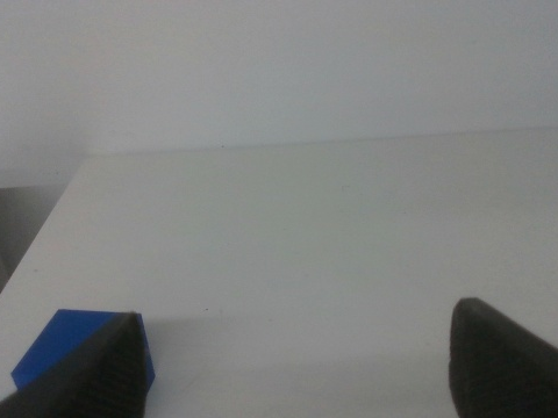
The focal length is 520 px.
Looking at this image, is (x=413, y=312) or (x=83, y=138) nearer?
(x=413, y=312)

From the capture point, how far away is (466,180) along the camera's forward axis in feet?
1.751

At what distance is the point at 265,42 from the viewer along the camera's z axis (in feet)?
1.934

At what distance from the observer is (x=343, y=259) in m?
0.426

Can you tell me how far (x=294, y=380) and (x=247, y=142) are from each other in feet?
1.251

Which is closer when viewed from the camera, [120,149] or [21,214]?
[120,149]

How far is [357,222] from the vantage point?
0.474m

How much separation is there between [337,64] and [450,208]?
0.727 feet

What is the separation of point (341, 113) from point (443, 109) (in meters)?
0.123

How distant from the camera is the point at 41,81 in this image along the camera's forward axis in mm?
610

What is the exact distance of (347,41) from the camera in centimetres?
58.9

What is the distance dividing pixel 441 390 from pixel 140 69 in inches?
18.60

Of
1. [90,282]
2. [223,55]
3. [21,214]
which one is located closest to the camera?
[90,282]

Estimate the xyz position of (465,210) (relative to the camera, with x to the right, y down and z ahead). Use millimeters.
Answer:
(171, 2, 480)

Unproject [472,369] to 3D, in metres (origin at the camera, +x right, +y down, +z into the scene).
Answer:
(0.039, 0.032, 0.105)

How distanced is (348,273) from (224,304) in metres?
0.098

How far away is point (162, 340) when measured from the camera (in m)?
0.356

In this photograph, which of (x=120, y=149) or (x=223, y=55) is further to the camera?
(x=120, y=149)

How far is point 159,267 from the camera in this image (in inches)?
17.05

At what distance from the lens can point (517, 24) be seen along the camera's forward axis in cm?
58.2

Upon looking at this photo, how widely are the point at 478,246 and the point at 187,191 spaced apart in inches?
11.47

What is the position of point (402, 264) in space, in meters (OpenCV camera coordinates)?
(0.098, 0.044, 0.414)

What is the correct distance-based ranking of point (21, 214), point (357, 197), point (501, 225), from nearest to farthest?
point (501, 225) < point (357, 197) < point (21, 214)
